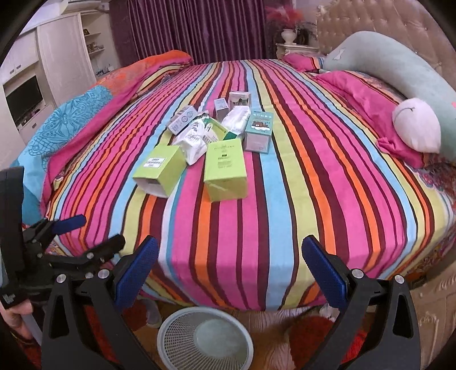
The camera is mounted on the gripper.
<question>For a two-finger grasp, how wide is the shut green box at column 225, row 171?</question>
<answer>The shut green box at column 225, row 171: about 55mm.</answer>
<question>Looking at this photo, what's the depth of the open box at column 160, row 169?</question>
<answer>About 246mm from the camera.</answer>
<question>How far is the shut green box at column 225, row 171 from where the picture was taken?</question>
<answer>I'd say 227mm.</answer>
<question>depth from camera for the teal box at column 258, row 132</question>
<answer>Depth: 284mm.</answer>
